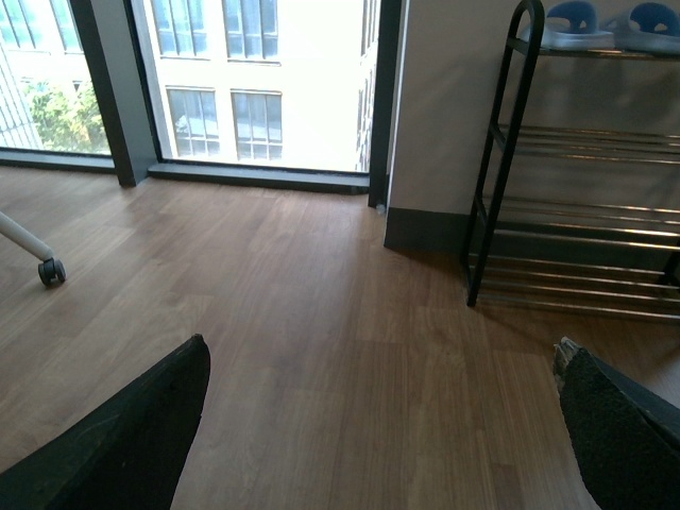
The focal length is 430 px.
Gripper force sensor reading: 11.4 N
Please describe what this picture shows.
It shows a room with a wood-look floor, large windows facing another building, and a black metal rack with light blue footwear on top, with dark gripper fingers at the lower edges.

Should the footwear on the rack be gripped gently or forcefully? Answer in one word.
Gently

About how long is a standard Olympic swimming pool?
A standard Olympic swimming pool is 50 metres long.

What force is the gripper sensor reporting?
The gripper sensor is reporting a force of 11.4 N.

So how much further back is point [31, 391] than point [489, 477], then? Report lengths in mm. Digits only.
113

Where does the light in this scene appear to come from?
Bright daylight comes in through the large windows at the back.

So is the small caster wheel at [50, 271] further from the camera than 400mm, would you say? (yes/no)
Yes

